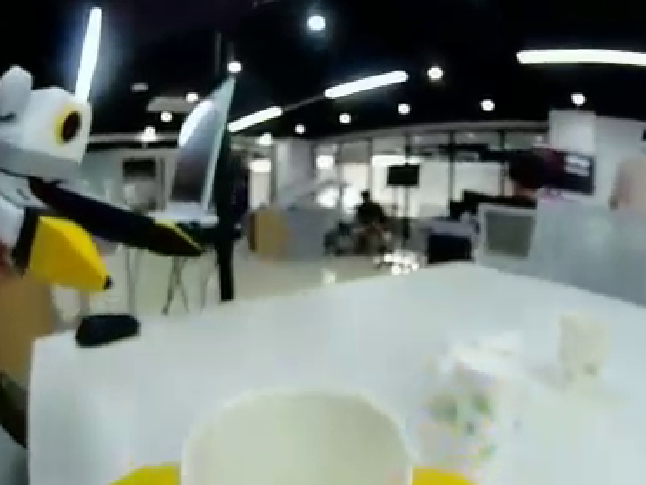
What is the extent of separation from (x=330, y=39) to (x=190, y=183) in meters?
3.75

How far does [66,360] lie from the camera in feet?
1.17

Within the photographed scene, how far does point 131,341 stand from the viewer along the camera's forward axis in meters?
0.44

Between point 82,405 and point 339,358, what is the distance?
29.2 centimetres

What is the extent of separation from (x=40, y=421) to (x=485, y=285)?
927mm

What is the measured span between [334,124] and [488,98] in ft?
8.57

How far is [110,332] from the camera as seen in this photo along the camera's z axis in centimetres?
42.6

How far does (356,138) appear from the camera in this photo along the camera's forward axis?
20.070ft

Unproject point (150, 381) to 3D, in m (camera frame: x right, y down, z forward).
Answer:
(-0.181, 0.142, 0.335)

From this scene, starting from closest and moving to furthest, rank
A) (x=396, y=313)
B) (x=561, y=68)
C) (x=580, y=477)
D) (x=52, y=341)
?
1. (x=580, y=477)
2. (x=52, y=341)
3. (x=396, y=313)
4. (x=561, y=68)

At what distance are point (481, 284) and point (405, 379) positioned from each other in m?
0.61

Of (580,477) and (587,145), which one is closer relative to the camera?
(580,477)

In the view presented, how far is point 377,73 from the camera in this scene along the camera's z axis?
4.59 m

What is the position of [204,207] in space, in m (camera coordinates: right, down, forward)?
(-0.197, -0.062, 0.593)

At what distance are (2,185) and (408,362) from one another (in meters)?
0.44

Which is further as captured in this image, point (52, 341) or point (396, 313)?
point (396, 313)

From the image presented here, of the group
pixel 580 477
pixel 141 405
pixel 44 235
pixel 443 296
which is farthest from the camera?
pixel 443 296

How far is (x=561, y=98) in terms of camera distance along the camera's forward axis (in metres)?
4.06

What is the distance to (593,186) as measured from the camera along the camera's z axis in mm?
2398

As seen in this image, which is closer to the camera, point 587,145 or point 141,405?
point 141,405

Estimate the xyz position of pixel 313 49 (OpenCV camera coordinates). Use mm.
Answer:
(-65, -2329, 3981)

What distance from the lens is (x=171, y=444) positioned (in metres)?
0.24

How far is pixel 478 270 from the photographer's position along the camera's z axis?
3.499ft
